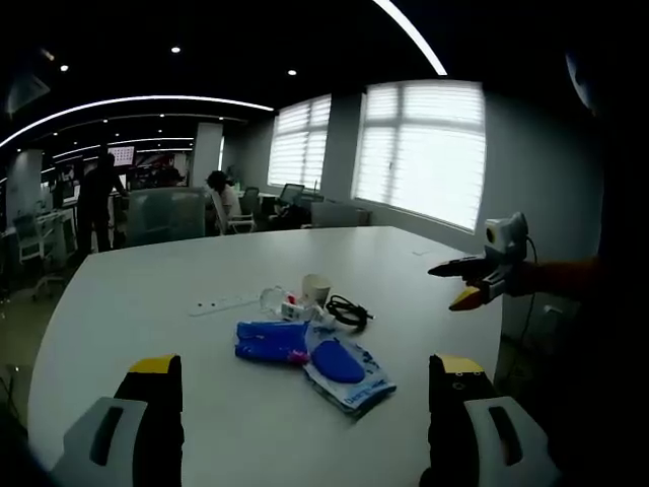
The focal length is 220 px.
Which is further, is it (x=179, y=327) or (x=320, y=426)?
(x=179, y=327)

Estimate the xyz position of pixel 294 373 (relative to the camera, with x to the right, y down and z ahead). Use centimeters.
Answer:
(-4.2, 20.2, 31.7)

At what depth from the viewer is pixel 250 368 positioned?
0.313 m

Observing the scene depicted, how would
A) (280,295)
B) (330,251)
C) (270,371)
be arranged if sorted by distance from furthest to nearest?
(330,251)
(280,295)
(270,371)

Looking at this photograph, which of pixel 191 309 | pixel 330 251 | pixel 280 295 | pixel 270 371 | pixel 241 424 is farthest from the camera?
pixel 330 251

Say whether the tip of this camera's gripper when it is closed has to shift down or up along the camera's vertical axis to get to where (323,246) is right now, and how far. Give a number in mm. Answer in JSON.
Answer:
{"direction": "up", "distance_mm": 79}

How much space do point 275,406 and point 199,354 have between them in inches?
6.64

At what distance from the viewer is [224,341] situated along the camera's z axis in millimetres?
357

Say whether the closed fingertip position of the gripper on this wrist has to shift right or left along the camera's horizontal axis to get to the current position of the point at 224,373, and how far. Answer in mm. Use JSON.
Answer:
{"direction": "left", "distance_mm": 155}

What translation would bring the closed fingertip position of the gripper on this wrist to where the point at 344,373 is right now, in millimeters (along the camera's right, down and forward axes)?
(44, 151, 192)

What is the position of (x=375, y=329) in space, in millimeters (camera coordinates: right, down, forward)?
(123, 167, 439)

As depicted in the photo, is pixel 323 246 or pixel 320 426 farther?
pixel 323 246

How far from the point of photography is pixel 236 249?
0.749m

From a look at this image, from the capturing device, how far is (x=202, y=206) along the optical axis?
3.361 ft

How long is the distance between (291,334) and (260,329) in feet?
0.198

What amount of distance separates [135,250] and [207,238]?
334 millimetres

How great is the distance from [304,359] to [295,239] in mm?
608

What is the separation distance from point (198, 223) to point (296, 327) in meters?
0.929

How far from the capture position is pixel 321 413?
0.252 meters

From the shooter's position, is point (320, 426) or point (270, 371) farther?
point (270, 371)

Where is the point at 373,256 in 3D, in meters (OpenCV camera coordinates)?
(0.213, 0.012, 0.826)

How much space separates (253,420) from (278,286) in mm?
363

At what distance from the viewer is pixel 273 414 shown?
240mm

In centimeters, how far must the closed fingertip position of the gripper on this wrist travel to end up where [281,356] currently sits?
25.8

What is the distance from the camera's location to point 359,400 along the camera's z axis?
10.62 inches

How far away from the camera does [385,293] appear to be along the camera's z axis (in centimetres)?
58.0

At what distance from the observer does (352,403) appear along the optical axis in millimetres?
265
